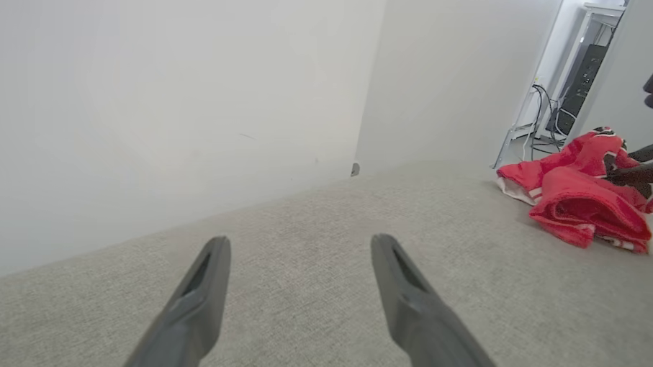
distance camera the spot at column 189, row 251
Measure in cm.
Approximately 26.3cm.
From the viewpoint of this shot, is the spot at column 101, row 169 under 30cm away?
no
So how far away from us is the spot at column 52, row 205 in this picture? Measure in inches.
Roughly 13.2in from the viewpoint.
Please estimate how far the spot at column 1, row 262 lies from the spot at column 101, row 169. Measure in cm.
approx 13.1cm
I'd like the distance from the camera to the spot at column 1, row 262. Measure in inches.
Estimated at 12.5in.
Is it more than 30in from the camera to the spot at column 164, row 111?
no
